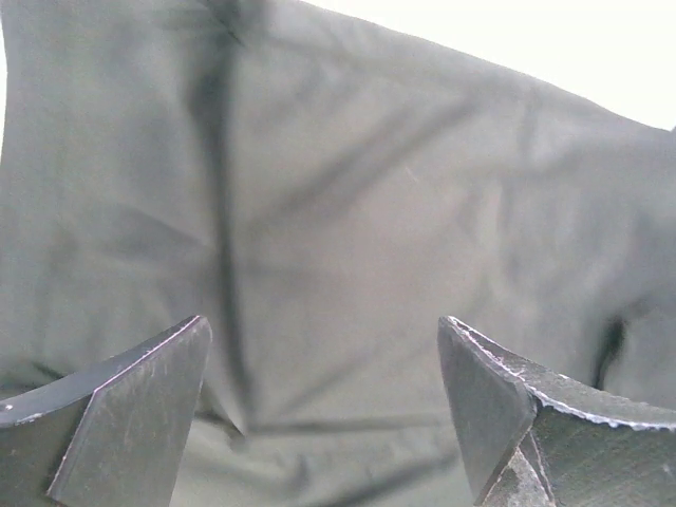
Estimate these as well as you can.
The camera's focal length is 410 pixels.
how far till the fingertips are even with the cloth at (297, 173)
Tell me briefly.
Answer:
Still 3.5 inches.
In the photo, does the cloth at (297, 173) appear to the left of the hand?
Answer:
Yes
